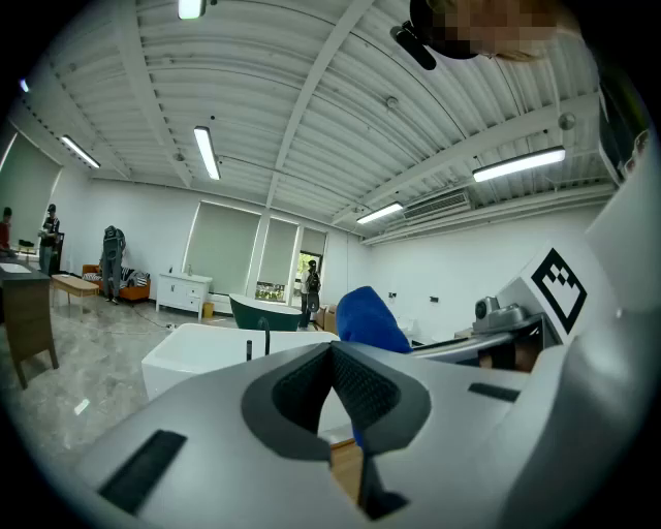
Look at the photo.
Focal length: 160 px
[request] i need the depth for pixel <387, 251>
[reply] 418.0 cm
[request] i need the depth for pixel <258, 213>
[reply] 344.6 cm
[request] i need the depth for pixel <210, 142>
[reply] 129.6 cm
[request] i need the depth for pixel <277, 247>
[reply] 370.3 cm
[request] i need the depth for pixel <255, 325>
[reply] 206.1 cm
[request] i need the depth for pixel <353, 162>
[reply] 206.8 cm
